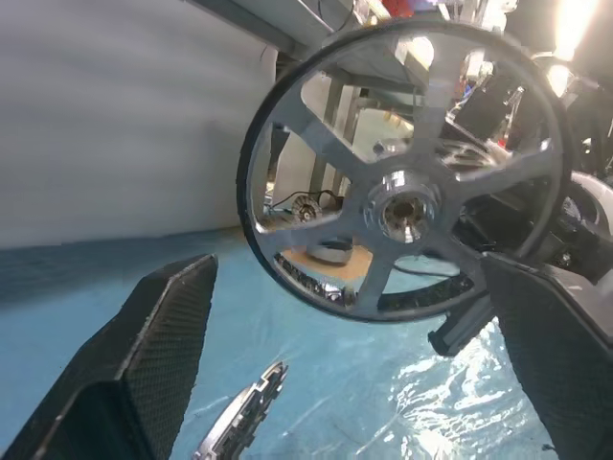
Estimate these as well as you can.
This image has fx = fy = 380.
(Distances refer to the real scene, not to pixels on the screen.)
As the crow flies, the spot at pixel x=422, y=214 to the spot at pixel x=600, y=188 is 86 mm.
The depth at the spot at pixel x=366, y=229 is 110 mm.
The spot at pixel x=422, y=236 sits 111 mm from the camera.
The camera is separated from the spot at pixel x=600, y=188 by 148 mm.
